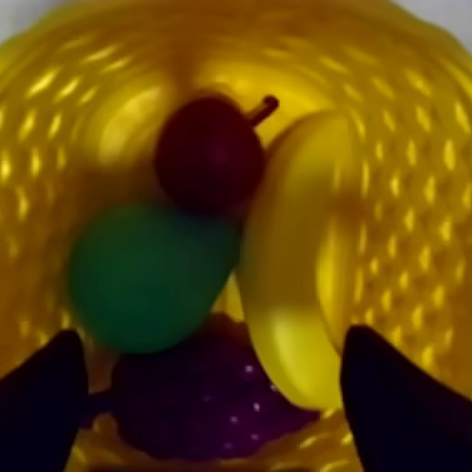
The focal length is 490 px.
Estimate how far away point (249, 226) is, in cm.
21.0
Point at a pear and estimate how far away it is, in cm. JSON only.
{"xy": [142, 276], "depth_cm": 17.9}
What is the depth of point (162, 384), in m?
0.210
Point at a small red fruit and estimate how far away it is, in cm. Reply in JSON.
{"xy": [206, 155], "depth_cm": 18.2}
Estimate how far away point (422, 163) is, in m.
0.189
